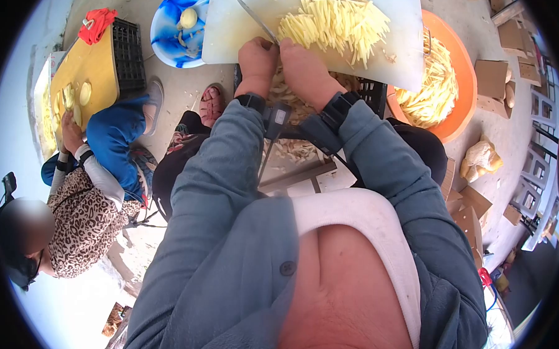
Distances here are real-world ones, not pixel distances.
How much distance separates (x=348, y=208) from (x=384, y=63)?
0.381 meters

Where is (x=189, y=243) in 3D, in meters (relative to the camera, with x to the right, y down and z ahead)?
(-0.093, 0.072, 0.172)

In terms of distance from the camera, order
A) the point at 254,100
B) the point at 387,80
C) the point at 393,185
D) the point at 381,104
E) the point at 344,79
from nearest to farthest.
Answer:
the point at 393,185 → the point at 254,100 → the point at 387,80 → the point at 381,104 → the point at 344,79

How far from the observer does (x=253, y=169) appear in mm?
283

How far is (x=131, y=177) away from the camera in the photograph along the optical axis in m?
0.492

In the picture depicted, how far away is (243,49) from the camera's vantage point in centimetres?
29.8

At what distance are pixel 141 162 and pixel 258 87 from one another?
26.16 inches

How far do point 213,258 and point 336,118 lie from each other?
0.238 meters

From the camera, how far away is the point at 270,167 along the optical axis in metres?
0.763

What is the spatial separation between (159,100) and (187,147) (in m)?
0.511

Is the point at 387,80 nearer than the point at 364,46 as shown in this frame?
No

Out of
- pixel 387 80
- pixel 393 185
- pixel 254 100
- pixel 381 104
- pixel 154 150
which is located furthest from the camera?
pixel 154 150

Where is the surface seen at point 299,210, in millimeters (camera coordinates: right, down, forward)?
(22, 40, 207)

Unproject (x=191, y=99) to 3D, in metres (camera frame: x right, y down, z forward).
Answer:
(-0.346, -0.294, 0.651)

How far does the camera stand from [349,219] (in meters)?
0.188

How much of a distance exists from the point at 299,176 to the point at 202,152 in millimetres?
518

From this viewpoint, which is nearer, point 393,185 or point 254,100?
point 393,185

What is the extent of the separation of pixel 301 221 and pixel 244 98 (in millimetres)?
209

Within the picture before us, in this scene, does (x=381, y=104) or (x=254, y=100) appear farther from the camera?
(x=381, y=104)

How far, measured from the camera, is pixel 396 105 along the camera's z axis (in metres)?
0.464

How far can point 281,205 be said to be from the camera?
21.8 centimetres

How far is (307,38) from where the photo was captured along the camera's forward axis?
0.325m

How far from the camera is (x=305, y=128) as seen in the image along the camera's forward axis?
0.855 feet
